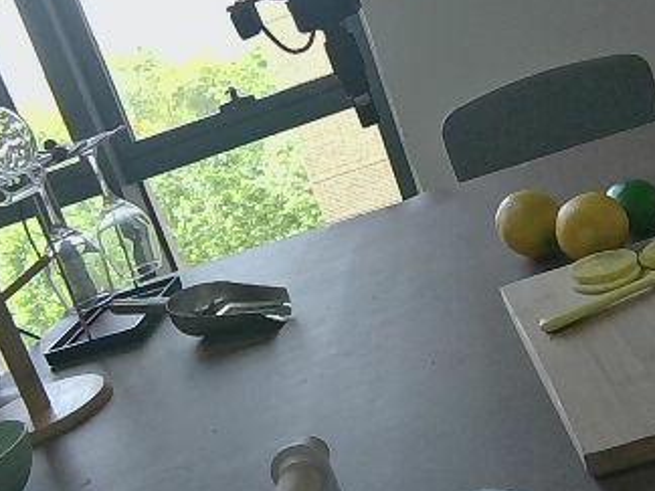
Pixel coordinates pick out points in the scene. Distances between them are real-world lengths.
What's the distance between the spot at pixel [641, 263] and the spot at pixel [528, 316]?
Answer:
Close to 10.8 centimetres.
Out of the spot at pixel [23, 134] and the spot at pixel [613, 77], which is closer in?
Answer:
The spot at pixel [23, 134] is in front.
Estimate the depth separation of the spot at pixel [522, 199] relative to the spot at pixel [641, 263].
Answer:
The spot at pixel [522, 199] sits 16.9 centimetres further back.
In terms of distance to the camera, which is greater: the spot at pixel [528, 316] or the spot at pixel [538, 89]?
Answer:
The farther one is the spot at pixel [538, 89].
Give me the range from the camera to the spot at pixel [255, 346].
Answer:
That's 100.0 centimetres.
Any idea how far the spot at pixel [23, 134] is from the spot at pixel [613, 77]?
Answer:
About 136.2 centimetres.
